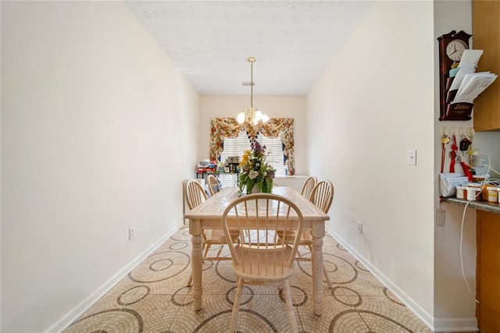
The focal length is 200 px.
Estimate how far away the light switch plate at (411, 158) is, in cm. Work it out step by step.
Opposite edges: (412, 149), (411, 165)
Actual size ≈ 11.5 cm
Size in the image = √((412 − 411)² + (165 − 149)²) = 16 px
Distance from the camera = focal length × actual size ÷ size in the image = 200 × 11.5 ÷ 16 = 143.8 cm
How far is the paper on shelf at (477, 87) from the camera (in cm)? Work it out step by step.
Opposite edges: (451, 103), (497, 75)
Actual size ≈ 30.9 cm
Size in the image = √((497 − 451)² + (103 − 75)²) = 54 px
Distance from the camera = focal length × actual size ÷ size in the image = 200 × 30.9 ÷ 54 = 114.4 cm
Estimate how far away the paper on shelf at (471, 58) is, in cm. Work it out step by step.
Opposite edges: (459, 65), (483, 50)
Actual size ≈ 16.5 cm
Size in the image = √((483 − 459)² + (65 − 50)²) = 28 px
Distance from the camera = focal length × actual size ÷ size in the image = 200 × 16.5 ÷ 28 = 117.9 cm
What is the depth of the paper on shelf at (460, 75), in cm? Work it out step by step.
Opposite edges: (474, 64), (448, 90)
Actual size ≈ 21.7 cm
Size in the image = √((474 − 448)² + (90 − 64)²) = 37 px
Distance from the camera = focal length × actual size ÷ size in the image = 200 × 21.7 ÷ 37 = 117.3 cm
